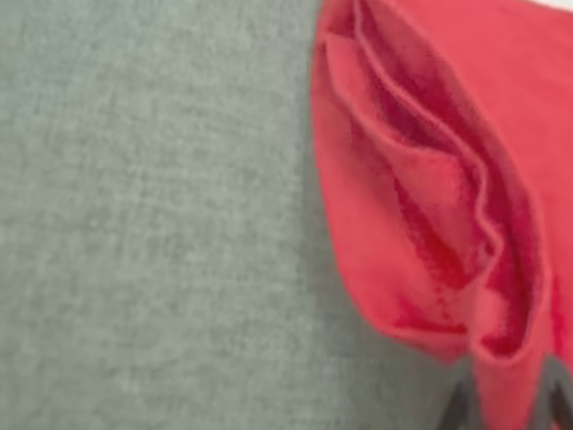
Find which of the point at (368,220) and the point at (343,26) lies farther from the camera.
the point at (343,26)
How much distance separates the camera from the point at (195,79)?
143 mm
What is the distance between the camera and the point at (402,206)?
130 mm
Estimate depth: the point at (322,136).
138 mm
